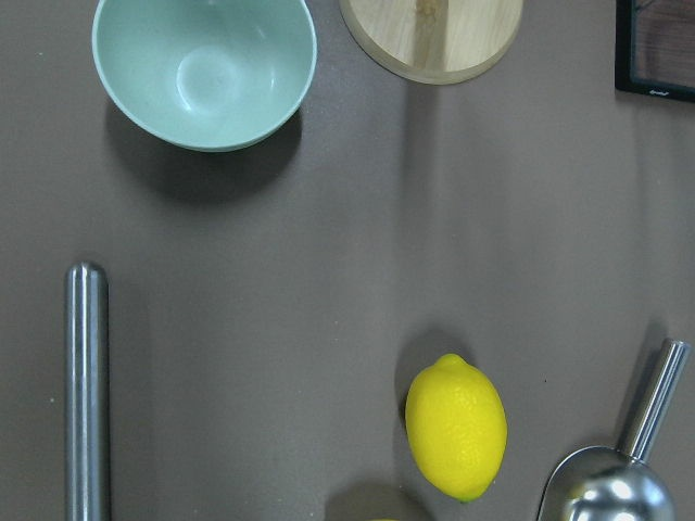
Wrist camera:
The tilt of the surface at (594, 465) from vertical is 40°.
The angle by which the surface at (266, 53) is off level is 44°.
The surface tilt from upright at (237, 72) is 80°.
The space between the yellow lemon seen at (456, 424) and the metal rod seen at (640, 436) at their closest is 117 mm.
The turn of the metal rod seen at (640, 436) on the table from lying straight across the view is 67°.
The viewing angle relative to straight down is 10°.
